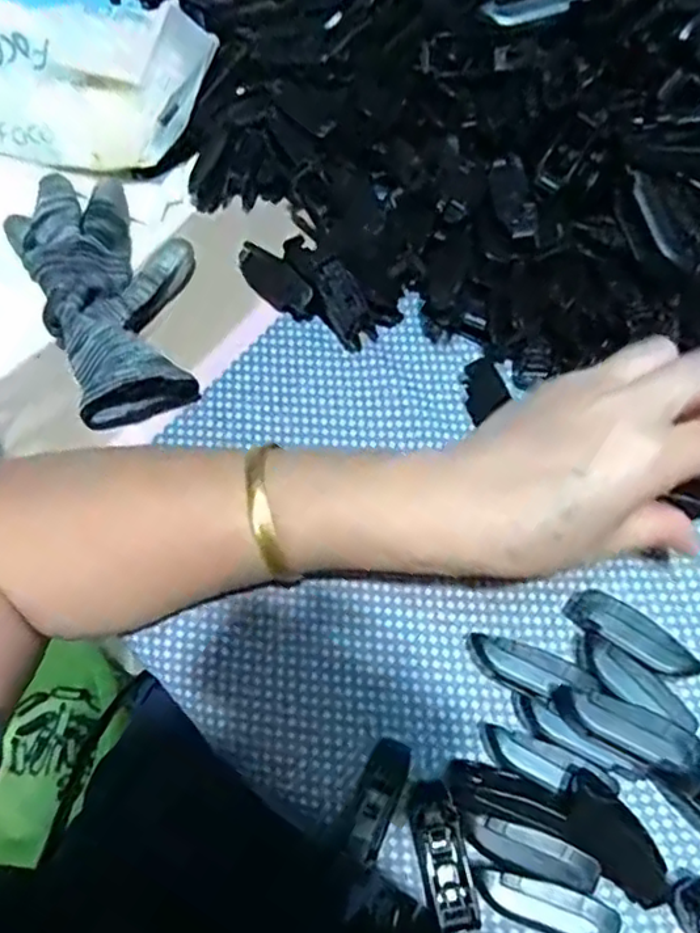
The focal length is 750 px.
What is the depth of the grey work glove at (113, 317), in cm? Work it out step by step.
Endpoints: (54, 173), (154, 416)
True size: about 13.0 cm
Size in pixels = sqrt((154 - 54)^2 + (416 - 173)^2) = 263 px
Depth = focal length * true size / size in pixels = 750 * 13.0 / 263 = 37.1 cm
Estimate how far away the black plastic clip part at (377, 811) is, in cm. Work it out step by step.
Endpoints: (399, 742), (352, 858)
True size: about 5.0 cm
Size in pixels = sqrt((399 - 352)^2 + (858 - 742)^2) = 125 px
Depth = focal length * true size / size in pixels = 750 * 5.0 / 125 = 30.0 cm
